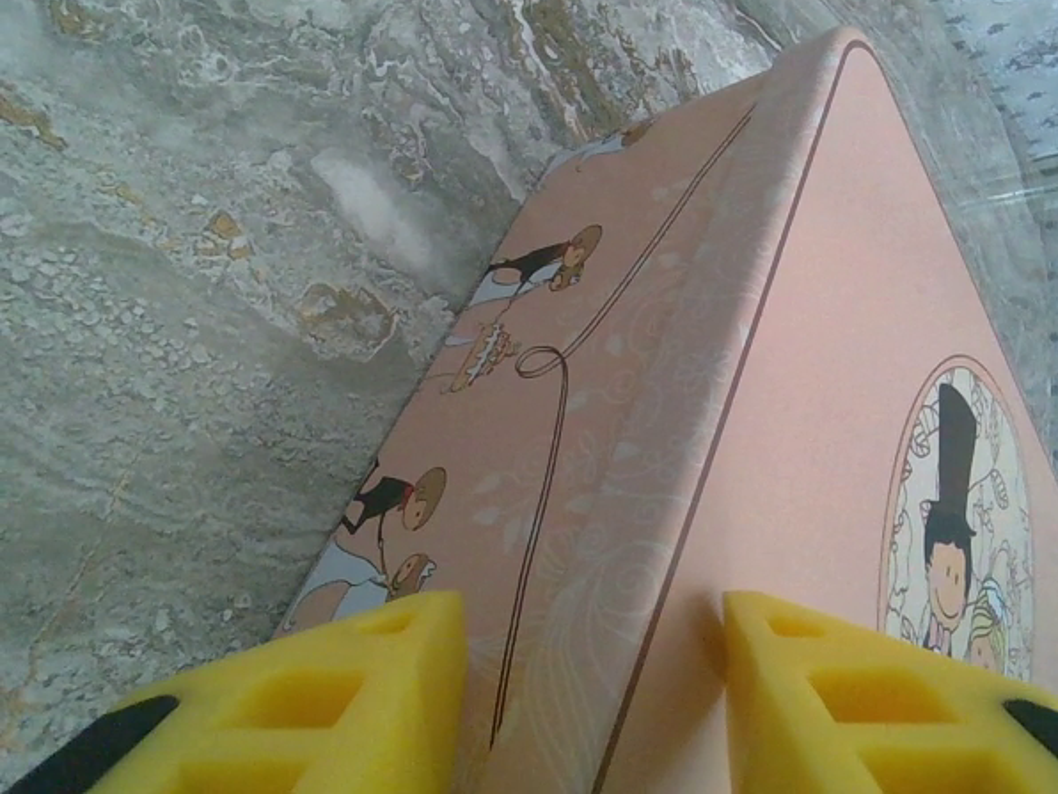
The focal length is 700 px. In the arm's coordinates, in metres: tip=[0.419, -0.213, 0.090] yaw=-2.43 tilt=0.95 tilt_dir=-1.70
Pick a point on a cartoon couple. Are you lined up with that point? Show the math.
Cartoon couple: at (348, 581)
Spot straight below the gripper: (586, 631)
Gap right in the image ≈ -0.006 m
Gap up in the image ≈ 0.000 m
Image right, in the arm's axes = (cos(yaw), sin(yaw)) = (cos(-2.43), sin(-2.43)) = (-0.757, -0.653)
Image up, in the arm's axes = (-sin(yaw), cos(yaw)) = (0.653, -0.757)
Move = gap right · image right + gap up · image up = -0.006 · (-0.757, -0.653) + 0.000 · (0.653, -0.757) = (0.005, 0.004) m
Goal = tip + move = (0.419, -0.213) + (0.005, 0.004) = (0.424, -0.209) m
Distance to move = √(0.005² + 0.004²) = 0.006 m
Lined up (within 0.02 m)? 0.006 < 0.02, so yes
